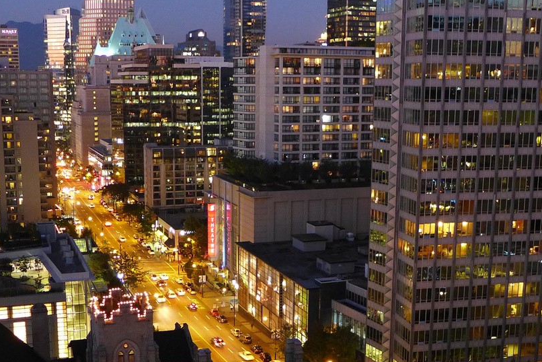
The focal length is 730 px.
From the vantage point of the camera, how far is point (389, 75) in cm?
8083

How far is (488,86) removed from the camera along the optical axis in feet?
251

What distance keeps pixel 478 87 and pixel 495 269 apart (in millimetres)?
19505

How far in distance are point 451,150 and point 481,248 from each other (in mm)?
11257

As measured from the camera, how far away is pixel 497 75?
7652cm

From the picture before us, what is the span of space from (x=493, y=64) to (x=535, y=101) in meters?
6.28

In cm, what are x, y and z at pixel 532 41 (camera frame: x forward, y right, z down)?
(7738, 2715, -1441)

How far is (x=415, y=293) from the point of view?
76.5 m

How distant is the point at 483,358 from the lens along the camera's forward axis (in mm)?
79074

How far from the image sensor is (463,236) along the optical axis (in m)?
77.3

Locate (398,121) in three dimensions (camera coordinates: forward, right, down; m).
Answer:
(79.04, 13.65, -6.30)

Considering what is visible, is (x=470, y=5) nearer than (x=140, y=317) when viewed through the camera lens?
No

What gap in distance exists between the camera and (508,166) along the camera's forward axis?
77843mm

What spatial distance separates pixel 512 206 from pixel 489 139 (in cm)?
779

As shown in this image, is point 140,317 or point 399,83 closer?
point 140,317

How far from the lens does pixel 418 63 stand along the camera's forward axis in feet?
250

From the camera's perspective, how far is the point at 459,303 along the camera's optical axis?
77.8 meters

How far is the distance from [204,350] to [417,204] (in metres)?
44.8

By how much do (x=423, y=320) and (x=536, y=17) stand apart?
3372cm

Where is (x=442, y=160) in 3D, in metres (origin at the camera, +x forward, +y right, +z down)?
(76.17, 17.80, -2.06)
